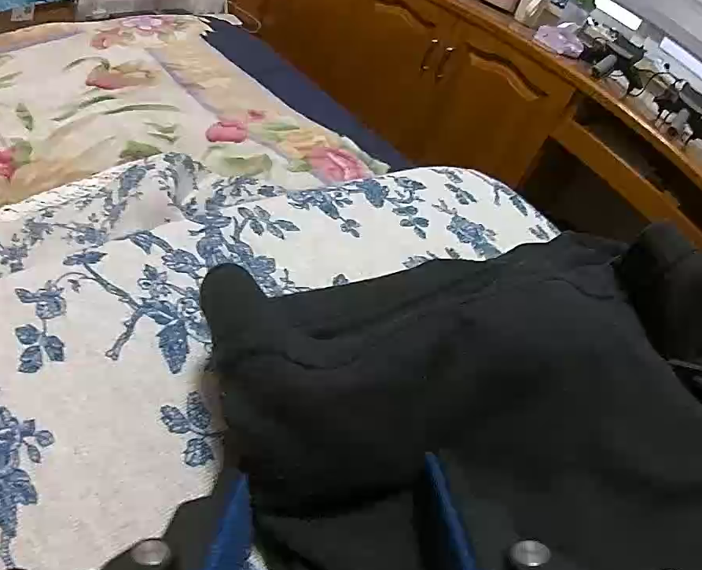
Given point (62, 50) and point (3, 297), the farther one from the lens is point (62, 50).
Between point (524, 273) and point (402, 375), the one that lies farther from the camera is point (524, 273).
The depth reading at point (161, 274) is 16.6 cm.
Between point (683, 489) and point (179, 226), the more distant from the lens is point (179, 226).
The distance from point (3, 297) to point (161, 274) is 6.0 cm.
